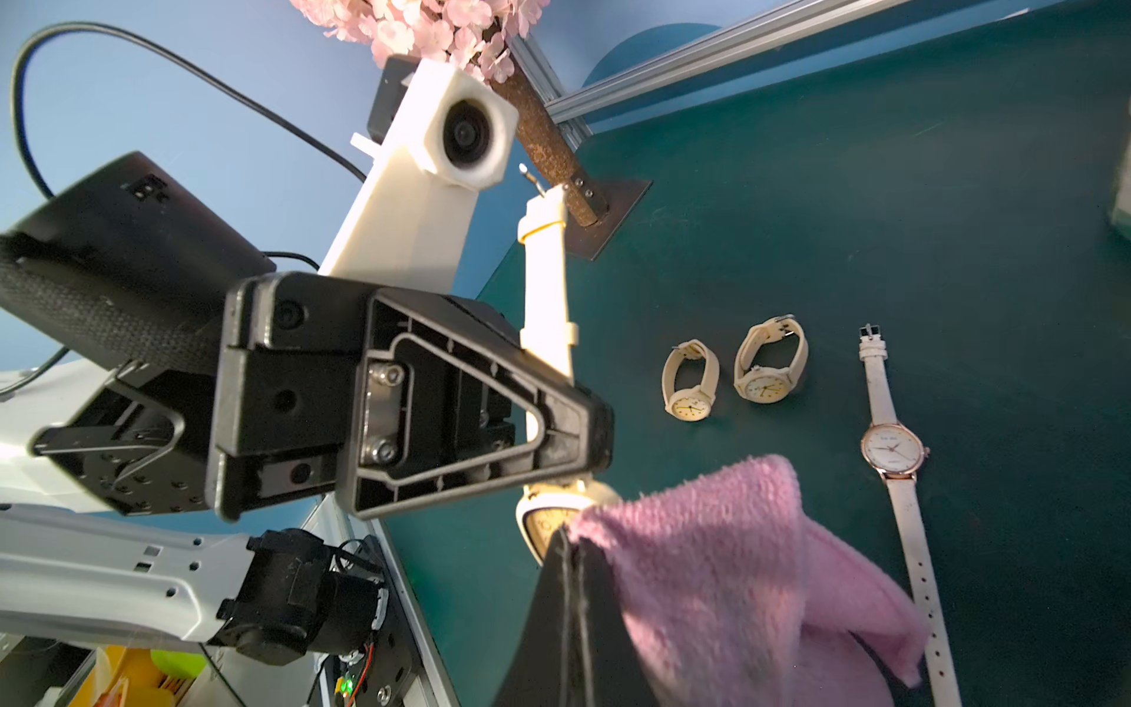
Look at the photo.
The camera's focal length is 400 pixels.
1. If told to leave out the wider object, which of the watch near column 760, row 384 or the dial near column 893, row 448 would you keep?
The dial
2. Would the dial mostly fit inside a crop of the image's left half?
No
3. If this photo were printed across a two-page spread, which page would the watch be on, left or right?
Right
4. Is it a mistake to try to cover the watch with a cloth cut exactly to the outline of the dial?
Yes
